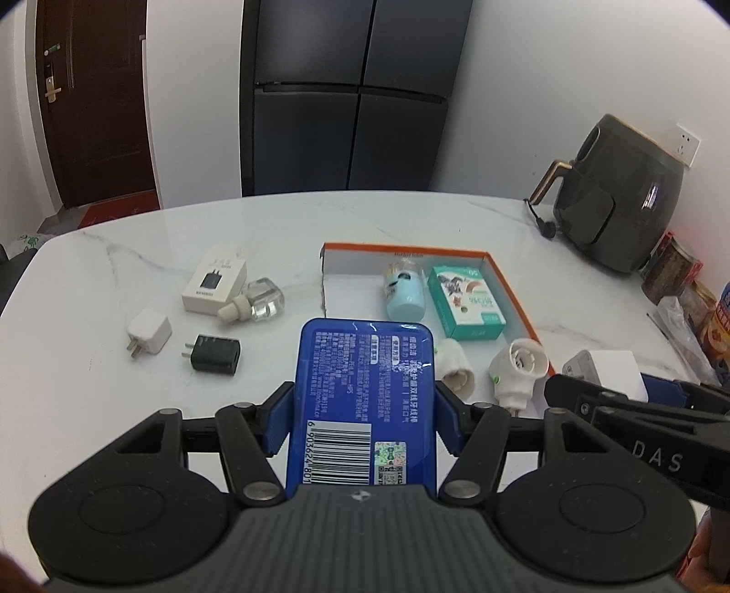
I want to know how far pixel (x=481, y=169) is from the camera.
about 1189mm
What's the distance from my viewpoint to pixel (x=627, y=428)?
about 89mm
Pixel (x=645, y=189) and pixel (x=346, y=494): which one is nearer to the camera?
pixel (x=346, y=494)
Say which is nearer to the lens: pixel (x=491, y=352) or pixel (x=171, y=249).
pixel (x=491, y=352)
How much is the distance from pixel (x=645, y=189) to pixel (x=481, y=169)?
about 820mm
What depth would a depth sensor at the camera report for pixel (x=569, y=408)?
about 140mm
